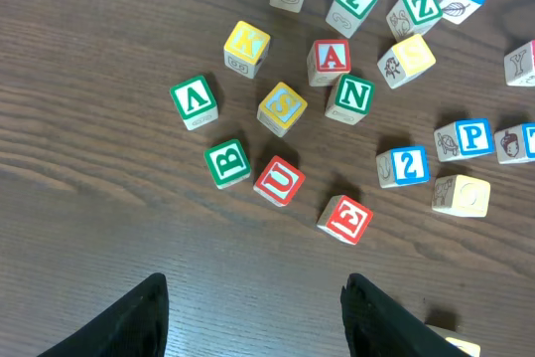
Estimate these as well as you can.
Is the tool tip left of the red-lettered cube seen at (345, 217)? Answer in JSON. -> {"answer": true}
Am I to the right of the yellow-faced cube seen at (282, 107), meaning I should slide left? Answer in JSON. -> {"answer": false}
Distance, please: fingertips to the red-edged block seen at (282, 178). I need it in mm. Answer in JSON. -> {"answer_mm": 166}
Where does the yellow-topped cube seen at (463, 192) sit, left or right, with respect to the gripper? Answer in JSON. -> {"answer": "right"}
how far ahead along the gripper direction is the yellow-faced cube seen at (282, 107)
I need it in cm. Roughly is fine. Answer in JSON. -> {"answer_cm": 19}
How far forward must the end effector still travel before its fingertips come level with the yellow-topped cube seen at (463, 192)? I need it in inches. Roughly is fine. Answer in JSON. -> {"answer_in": 6}
